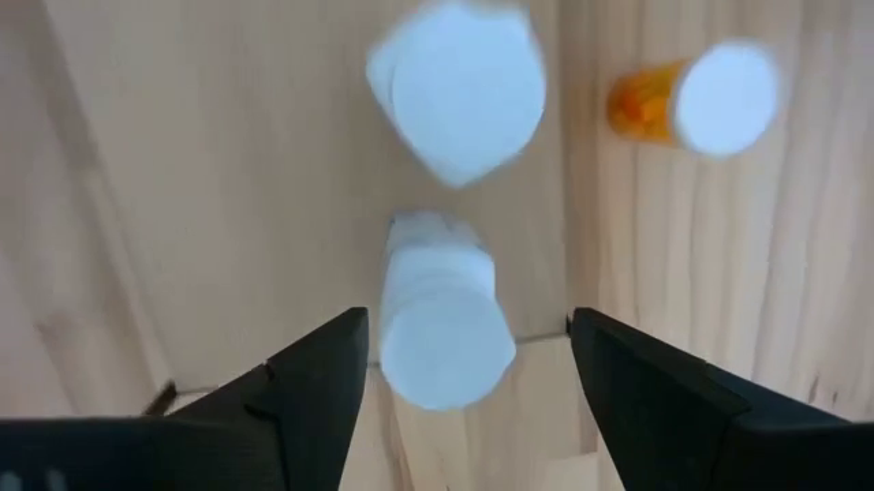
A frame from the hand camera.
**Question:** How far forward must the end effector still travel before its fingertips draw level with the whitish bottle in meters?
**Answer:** Around 0.008 m forward.

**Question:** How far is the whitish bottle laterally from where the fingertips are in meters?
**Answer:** I'd say 0.008 m to the left.

